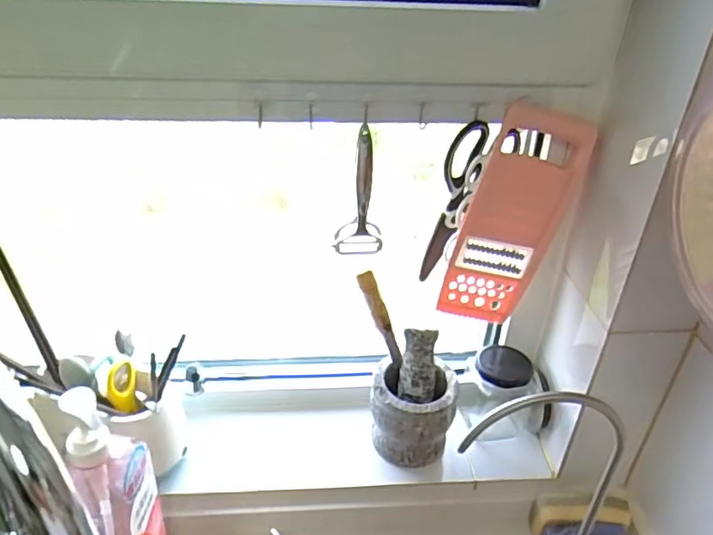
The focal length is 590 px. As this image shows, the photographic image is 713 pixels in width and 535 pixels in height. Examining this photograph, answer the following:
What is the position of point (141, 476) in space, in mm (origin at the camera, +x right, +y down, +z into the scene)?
(-206, 199, 562)

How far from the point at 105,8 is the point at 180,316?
0.463 meters

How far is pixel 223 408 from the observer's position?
0.796 m

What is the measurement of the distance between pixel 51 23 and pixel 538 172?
635 mm

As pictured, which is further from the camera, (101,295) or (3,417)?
(101,295)

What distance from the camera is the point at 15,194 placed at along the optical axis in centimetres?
87.1

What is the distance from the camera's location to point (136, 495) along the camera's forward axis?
1.829 feet

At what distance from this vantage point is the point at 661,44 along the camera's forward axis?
565mm

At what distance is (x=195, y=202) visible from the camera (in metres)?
1.003

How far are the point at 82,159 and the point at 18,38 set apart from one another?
225 mm

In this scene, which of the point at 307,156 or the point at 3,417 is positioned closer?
the point at 3,417

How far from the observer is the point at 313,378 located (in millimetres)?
832

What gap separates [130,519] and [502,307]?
457 mm

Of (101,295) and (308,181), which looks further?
(308,181)

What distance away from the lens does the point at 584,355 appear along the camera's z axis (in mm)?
738

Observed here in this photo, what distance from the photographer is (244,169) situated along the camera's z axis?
1.011m

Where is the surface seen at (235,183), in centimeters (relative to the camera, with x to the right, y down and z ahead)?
(-20.9, -14.5, 101.3)

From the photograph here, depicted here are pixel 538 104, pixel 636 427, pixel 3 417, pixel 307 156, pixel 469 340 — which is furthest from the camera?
pixel 307 156

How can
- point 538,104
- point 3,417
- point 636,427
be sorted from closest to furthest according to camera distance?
1. point 3,417
2. point 538,104
3. point 636,427

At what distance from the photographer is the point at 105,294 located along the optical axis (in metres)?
0.890

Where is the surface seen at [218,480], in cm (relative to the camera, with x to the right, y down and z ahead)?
(-17.4, 26.7, 73.8)

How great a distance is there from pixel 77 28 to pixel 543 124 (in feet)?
1.978

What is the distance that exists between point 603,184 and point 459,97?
0.614 ft
